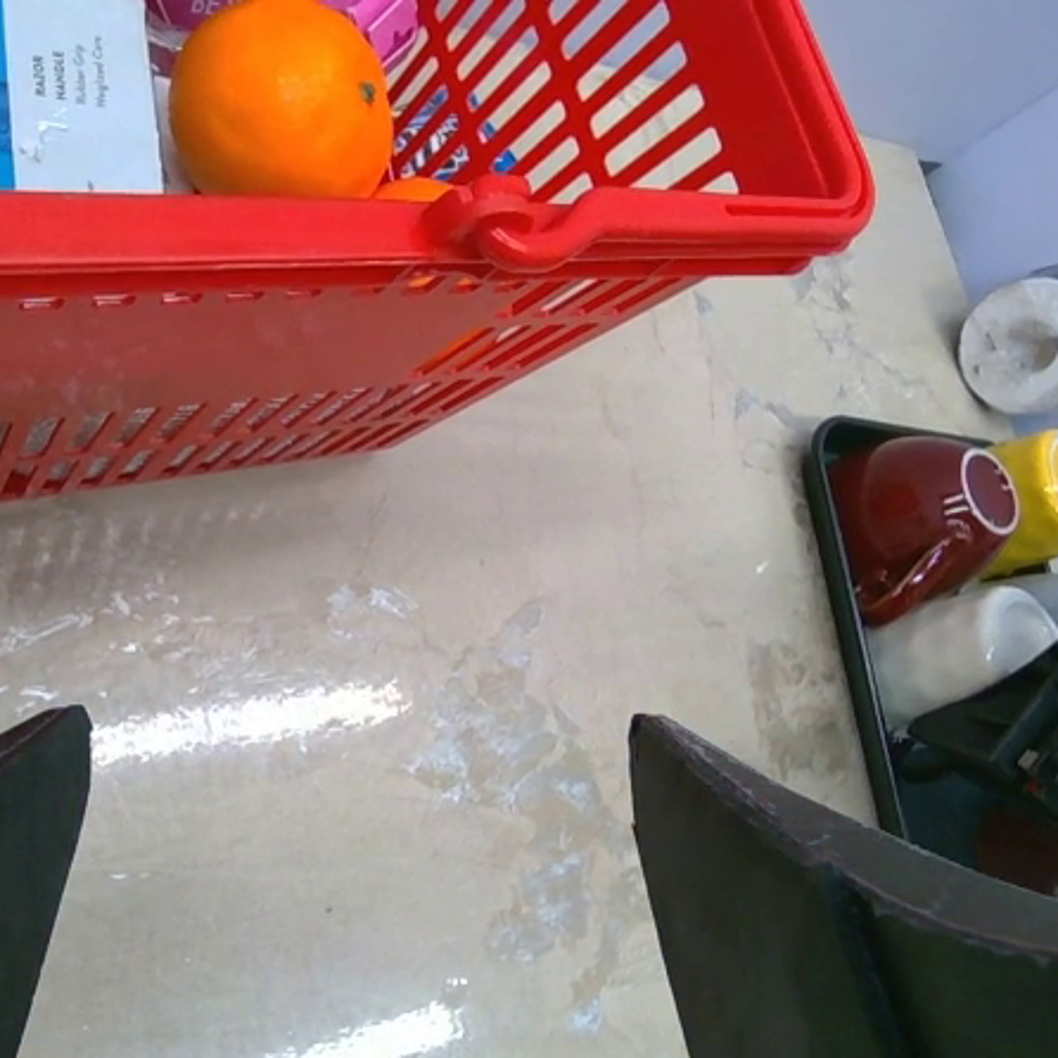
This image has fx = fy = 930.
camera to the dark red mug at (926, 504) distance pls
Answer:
55.6 cm
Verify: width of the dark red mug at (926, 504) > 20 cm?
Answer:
no
